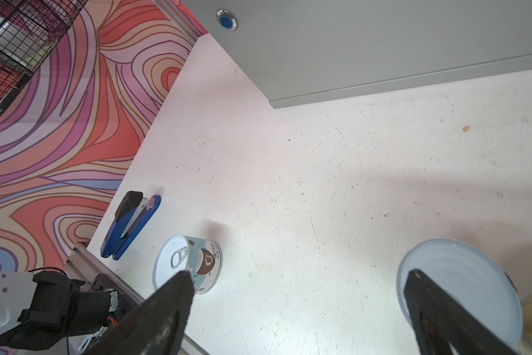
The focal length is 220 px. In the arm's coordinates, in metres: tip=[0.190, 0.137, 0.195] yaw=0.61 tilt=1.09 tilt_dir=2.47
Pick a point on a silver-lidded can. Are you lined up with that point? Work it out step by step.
Silver-lidded can: pixel (468, 277)
Where the gripper would land if lowered straight down: (379, 291)
Gap right in the image ≈ 0.076 m
Gap up in the image ≈ 0.006 m
Image right, in the arm's axes = (cos(yaw), sin(yaw)) = (cos(0.61), sin(0.61)) = (0.820, 0.573)
Image up, in the arm's axes = (-sin(yaw), cos(yaw)) = (-0.573, 0.820)
Move = gap right × image right + gap up × image up = 0.076 × (0.820, 0.573) + 0.006 × (-0.573, 0.820) = (0.059, 0.048) m
New position = tip + move = (0.190, 0.137) + (0.059, 0.048) = (0.249, 0.185) m
Length of the move = √(0.059² + 0.048²) = 0.076 m
Lined up (within 0.02 m)? 0.076 ≥ 0.02, so no
